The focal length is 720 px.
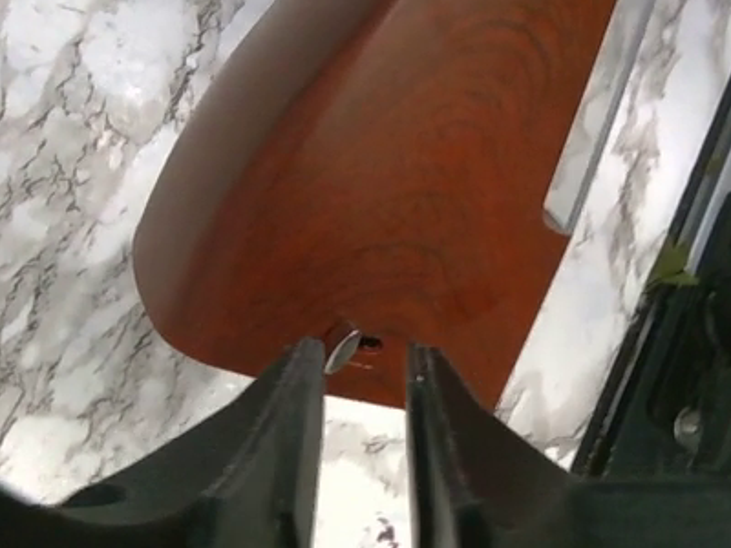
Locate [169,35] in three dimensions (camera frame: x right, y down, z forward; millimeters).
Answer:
(-96, -117, 353)

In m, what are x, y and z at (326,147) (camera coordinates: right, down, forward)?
(-0.009, -0.029, 0.163)

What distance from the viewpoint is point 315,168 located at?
164 mm

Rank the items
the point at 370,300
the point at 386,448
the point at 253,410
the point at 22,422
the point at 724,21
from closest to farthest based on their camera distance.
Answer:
the point at 253,410 → the point at 370,300 → the point at 22,422 → the point at 386,448 → the point at 724,21

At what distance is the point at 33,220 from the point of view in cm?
31.6

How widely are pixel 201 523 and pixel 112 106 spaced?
310mm

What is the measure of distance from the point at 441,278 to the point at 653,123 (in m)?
0.39

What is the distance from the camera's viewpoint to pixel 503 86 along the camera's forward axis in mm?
172

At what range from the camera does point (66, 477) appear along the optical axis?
1.014 ft

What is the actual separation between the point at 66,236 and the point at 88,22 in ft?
0.33

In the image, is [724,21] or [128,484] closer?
[128,484]

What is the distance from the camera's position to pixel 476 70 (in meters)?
0.17

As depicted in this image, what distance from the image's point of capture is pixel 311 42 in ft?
0.54

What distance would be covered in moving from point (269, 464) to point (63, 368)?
254mm

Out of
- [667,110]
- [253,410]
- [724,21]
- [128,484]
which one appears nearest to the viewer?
[128,484]

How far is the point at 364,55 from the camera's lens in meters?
0.16

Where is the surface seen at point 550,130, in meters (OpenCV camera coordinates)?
(0.048, -0.037, 0.182)

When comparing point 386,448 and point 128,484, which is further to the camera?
point 386,448

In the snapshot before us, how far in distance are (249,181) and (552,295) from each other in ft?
1.03

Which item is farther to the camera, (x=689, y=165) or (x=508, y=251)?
(x=689, y=165)

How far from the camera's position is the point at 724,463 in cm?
48.4

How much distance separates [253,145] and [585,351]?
33.6cm

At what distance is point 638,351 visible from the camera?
0.47 meters
